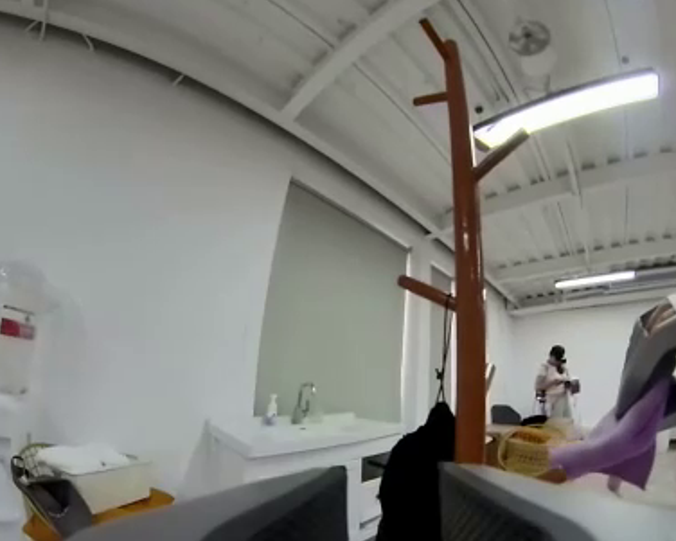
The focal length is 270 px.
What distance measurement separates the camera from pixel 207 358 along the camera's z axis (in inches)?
51.64

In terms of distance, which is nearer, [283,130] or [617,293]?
[283,130]

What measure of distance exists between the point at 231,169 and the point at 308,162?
24.85 inches

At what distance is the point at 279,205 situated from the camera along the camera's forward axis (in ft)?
6.075

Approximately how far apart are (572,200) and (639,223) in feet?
3.405

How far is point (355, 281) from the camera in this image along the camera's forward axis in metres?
2.189

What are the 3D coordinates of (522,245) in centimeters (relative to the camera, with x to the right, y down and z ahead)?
(225.8, -41.8, 294.7)

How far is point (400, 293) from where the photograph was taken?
2543 mm

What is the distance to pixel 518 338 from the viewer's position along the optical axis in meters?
3.849

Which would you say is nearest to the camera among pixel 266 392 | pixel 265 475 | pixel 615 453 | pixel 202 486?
pixel 615 453

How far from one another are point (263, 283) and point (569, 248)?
353.7cm

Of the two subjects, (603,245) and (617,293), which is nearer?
(603,245)

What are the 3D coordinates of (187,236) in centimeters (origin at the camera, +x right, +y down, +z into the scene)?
(-79.0, -20.1, 142.9)

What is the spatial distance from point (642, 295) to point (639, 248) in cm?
107.5

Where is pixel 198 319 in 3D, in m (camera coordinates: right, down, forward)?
(-0.718, 0.220, 1.350)

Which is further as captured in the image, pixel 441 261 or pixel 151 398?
pixel 441 261

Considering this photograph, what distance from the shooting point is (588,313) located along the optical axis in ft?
10.289

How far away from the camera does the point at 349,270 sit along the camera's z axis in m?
2.180

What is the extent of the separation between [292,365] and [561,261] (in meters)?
3.553

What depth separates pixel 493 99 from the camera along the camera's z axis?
1516mm

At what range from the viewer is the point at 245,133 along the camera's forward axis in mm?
1811

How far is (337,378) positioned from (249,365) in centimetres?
66.4

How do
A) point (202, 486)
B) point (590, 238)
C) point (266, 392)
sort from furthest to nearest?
point (590, 238), point (266, 392), point (202, 486)
